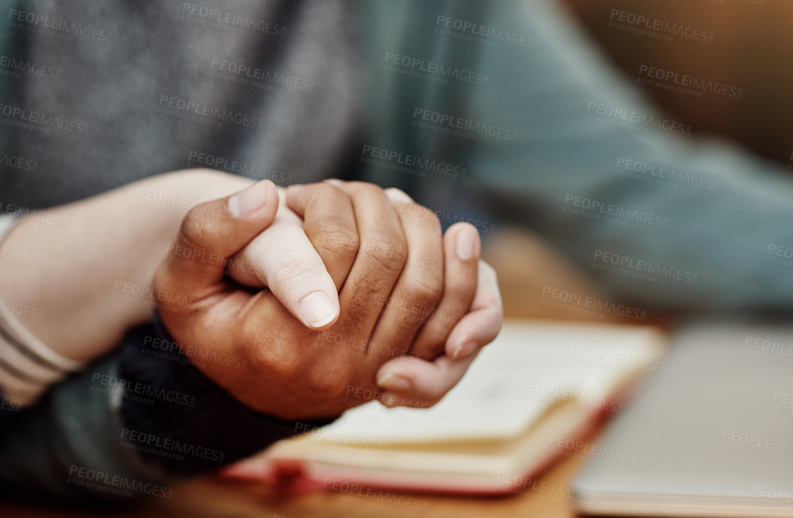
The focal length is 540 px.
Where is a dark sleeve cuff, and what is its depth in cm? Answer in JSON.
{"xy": [186, 409], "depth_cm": 23.8}
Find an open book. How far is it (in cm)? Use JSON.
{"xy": [479, 417], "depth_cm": 28.0}
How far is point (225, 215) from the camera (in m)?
0.196
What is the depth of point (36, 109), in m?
0.411
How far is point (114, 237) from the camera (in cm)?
25.4
